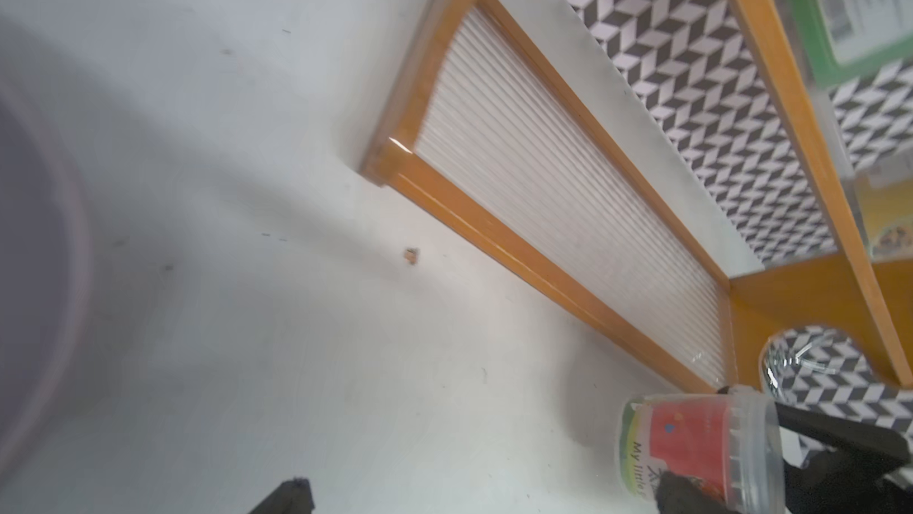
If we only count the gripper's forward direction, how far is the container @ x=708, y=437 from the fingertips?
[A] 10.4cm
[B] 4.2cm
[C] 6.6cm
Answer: [C] 6.6cm
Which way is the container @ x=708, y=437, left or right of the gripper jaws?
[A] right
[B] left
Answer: [A] right
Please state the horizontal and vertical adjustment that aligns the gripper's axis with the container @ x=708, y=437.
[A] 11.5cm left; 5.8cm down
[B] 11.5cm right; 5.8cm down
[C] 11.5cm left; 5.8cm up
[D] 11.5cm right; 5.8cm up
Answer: [B] 11.5cm right; 5.8cm down
